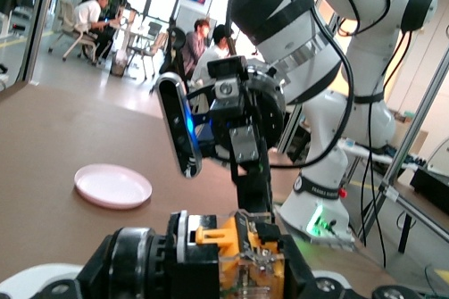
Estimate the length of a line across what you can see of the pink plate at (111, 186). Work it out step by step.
True size ≈ 18.2 cm
Edge pixels: (76, 186), (151, 186)
Size in pixels = 151 - 76 = 75 px
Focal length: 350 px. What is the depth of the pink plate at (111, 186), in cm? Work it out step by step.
Depth = focal length × true size / size in pixels = 350 × 18.2 / 75 = 84.9 cm
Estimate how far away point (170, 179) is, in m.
1.02
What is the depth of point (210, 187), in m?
1.06
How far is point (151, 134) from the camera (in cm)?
132.6
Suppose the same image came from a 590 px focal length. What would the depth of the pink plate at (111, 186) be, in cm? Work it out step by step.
Depth = focal length × true size / size in pixels = 590 × 18.2 / 75 = 143.2 cm
